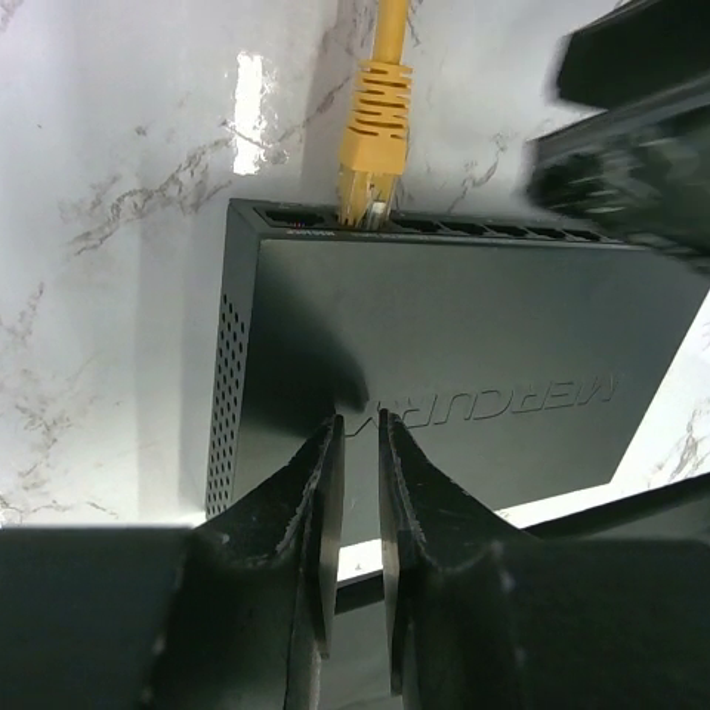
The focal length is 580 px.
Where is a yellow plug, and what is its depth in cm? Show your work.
Location: (373, 156)
Endpoints: (350, 112), (407, 115)
Apparent size = √((407 - 350)² + (115 - 112)²) = 57 px
Real size ≈ 1.3 cm
Depth = focal length · real size / apparent size = 580 · 1.3 / 57 = 13.2 cm
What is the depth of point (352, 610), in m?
0.24
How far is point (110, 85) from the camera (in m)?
0.11
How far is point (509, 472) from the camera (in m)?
0.20
